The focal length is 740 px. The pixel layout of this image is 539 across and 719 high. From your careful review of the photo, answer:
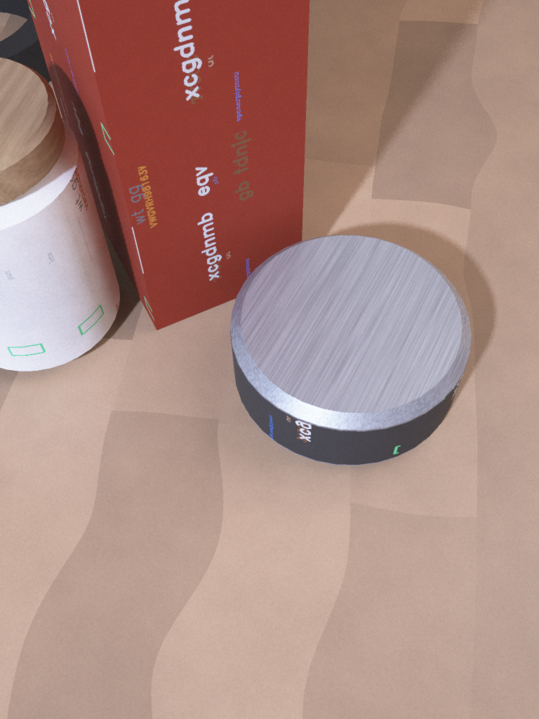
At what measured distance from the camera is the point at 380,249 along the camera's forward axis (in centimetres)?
27.8

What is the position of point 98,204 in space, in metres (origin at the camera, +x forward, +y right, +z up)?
(0.313, -0.072, 0.065)

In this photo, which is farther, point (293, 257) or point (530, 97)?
point (530, 97)

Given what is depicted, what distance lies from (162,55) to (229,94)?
0.090 ft

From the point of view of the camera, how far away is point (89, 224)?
0.842 feet

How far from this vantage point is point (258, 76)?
0.228 metres

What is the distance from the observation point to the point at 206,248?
0.277m

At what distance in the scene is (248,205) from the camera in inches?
10.62

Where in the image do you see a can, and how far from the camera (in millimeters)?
(348, 348), 253 millimeters

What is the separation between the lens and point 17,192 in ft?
0.725

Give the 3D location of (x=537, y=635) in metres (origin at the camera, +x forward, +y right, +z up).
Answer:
(0.235, 0.084, -0.087)

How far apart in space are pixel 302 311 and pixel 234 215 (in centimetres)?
4.3

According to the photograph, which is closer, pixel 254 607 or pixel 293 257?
pixel 254 607

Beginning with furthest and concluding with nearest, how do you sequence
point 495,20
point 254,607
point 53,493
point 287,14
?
point 495,20
point 53,493
point 254,607
point 287,14

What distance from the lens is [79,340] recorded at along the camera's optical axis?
28.2 centimetres

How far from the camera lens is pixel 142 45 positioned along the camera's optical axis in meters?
0.202

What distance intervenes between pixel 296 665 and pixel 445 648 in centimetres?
4.7

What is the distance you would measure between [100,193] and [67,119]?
0.034m
